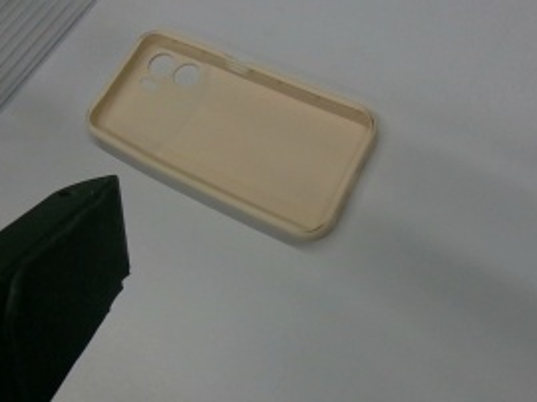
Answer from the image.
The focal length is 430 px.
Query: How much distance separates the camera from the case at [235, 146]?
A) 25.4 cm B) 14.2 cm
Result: A
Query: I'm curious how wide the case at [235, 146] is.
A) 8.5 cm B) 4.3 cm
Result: A
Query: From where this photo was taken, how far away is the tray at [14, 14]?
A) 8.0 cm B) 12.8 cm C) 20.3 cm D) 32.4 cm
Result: D
